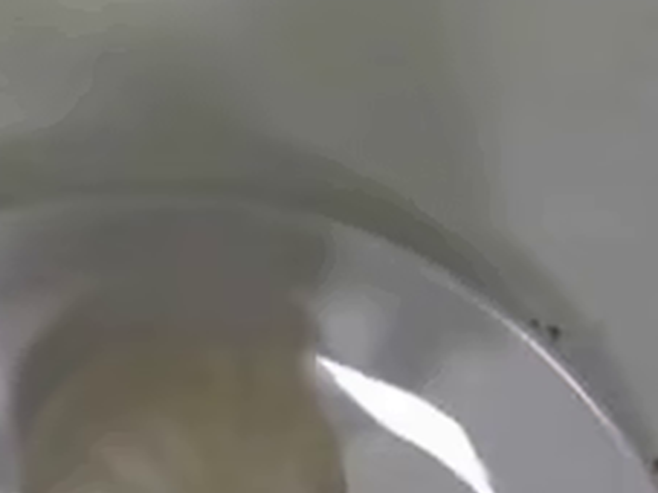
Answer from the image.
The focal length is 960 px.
Query: Find the distance between pixel (589, 192) and the camera. Give it in centimetres. Answer in a sentence.
Result: The image puts pixel (589, 192) at a depth of 30.4 cm.
Query: How much distance separates the camera from pixel (126, 97)? Give it in centimetres. Answer in a sentence.
Result: The camera sees pixel (126, 97) at a depth of 25.1 cm.
Query: For this image, determine the depth of pixel (39, 102). Give it in centimetres. Answer in a sentence.
Result: In this image, the depth of pixel (39, 102) is roughly 24.2 cm.
Query: What's the camera's distance to pixel (233, 424)? Give it in centimetres. Answer in a sentence.
Result: As far as I can tell, pixel (233, 424) is 23.0 cm from the camera.
Query: For pixel (485, 97) and pixel (82, 439), whose distance to the camera is larger? Answer in a sentence.
Result: Given pixel (485, 97) and pixel (82, 439), the farther one from the lens is pixel (485, 97).
Query: How far away from the viewer does pixel (442, 305) sit? Give it in centimetres. Answer in a sentence.
Result: The camera sees pixel (442, 305) at a depth of 25.7 cm.
Query: What is the distance between pixel (233, 424) and pixel (126, 97), measured point to point? Give it in centimetres. Answer in a sentence.
Result: Between pixel (233, 424) and pixel (126, 97), the distance is 9.0 cm.
